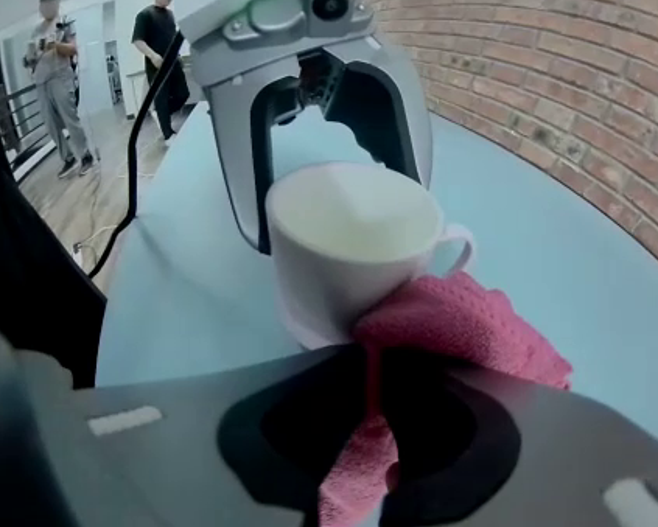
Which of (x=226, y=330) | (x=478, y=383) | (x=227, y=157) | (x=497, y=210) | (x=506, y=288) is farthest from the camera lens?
(x=497, y=210)

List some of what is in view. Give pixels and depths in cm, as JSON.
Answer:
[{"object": "bunched pink cloth", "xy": [458, 321], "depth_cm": 8.6}]

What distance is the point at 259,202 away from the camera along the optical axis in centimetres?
11.4

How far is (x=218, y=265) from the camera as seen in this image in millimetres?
192

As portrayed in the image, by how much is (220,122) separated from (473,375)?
15.6 cm

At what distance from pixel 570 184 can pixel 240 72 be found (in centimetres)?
66.5

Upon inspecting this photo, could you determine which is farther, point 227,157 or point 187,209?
point 187,209

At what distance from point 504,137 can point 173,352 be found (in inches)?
30.81

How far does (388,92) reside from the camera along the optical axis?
10.7 cm

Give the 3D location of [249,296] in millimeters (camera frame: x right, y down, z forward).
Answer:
(-58, 24, 174)

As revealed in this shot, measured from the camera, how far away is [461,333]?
0.09 metres

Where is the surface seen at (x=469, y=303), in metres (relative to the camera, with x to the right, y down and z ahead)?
(0.058, 0.019, 0.089)

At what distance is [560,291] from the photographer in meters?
0.18

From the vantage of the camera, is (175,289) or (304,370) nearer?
(304,370)

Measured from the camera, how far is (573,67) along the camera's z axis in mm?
235

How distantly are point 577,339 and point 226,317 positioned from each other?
0.29 metres

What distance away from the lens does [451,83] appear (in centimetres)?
57.2

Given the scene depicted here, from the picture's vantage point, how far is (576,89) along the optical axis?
253mm
